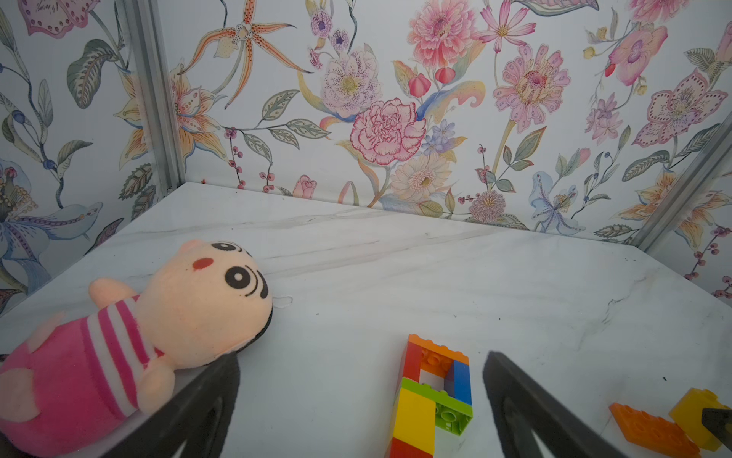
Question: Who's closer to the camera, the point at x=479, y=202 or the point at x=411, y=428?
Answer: the point at x=411, y=428

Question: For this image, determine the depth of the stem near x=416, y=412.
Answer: ~21cm

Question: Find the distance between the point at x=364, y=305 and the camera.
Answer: ~34cm

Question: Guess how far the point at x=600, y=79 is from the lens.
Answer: ~53cm

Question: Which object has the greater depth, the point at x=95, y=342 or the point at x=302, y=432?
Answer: the point at x=302, y=432

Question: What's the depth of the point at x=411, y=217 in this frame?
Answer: ~58cm

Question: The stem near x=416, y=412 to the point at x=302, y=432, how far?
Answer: ~9cm

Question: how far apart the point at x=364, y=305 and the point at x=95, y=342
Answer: ~25cm

